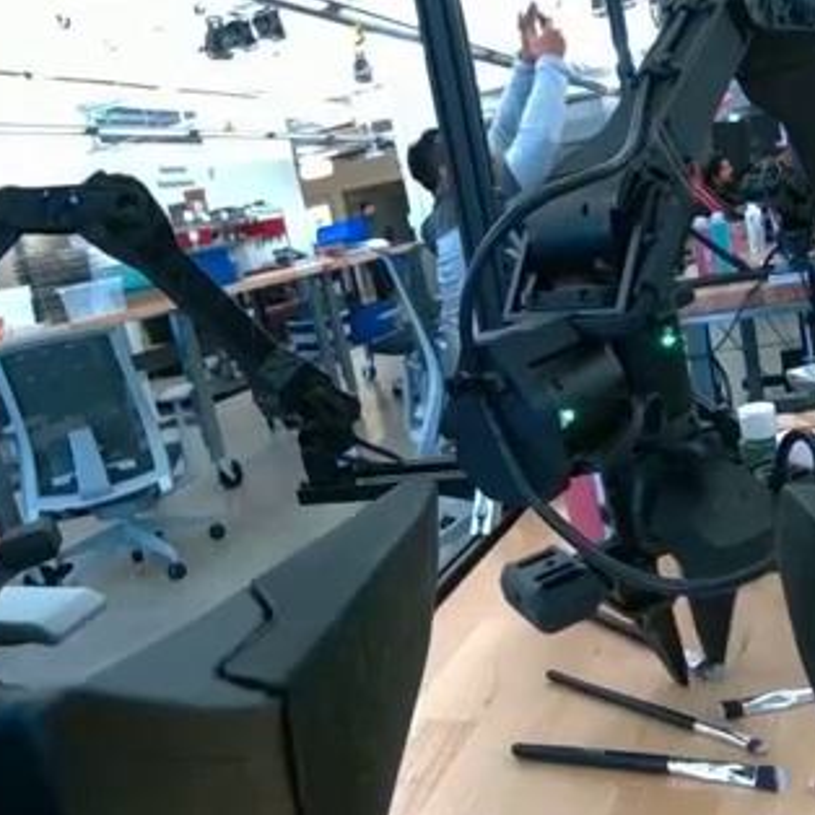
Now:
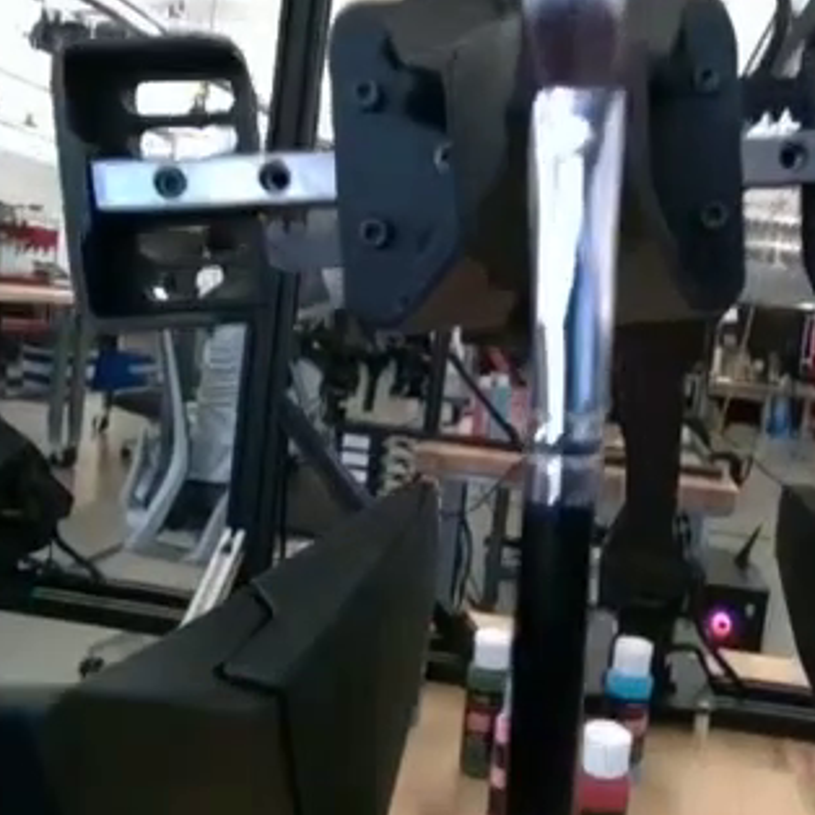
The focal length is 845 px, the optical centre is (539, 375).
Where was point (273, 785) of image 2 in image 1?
on the gripper
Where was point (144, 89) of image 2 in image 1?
moved
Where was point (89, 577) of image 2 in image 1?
[393, 462]
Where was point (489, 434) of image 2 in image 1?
[716, 271]
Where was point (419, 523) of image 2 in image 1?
on the gripper
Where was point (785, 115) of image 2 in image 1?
moved
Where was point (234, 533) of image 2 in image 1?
hidden
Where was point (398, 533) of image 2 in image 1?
on the gripper
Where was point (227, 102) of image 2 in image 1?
moved
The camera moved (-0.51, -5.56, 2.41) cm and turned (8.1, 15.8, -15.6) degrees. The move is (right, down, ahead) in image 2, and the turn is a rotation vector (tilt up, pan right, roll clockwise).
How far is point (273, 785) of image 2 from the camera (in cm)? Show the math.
Same point in image 1: it moves with the camera, so can't triangulate
Depth ≈ 5.6 cm
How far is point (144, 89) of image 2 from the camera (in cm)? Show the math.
Same point in image 1: it moved, so can't triangulate
Depth ≈ 16.5 cm
